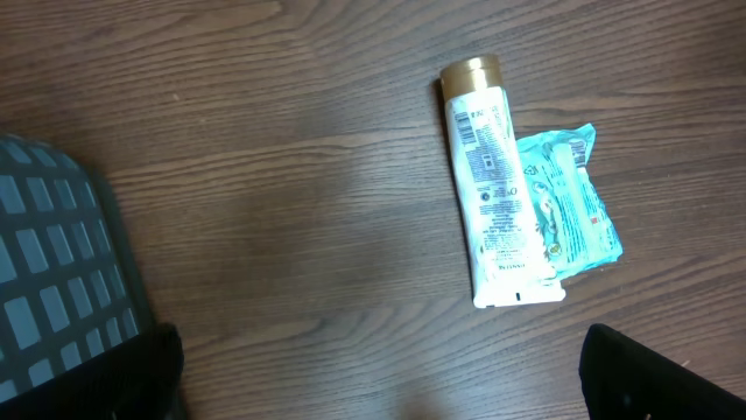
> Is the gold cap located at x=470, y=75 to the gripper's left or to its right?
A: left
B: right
B
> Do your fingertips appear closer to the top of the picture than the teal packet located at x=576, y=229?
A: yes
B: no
B
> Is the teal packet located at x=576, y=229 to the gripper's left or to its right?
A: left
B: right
B
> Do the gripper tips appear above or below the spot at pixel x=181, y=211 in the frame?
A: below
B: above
A
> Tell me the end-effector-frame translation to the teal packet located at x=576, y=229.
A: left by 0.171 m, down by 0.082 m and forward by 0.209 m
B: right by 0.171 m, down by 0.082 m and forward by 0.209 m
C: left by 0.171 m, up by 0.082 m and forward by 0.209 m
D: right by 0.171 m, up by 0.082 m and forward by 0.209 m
B
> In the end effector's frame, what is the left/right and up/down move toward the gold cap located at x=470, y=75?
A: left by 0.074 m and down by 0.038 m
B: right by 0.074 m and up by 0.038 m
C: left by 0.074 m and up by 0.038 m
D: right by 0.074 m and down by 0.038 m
B
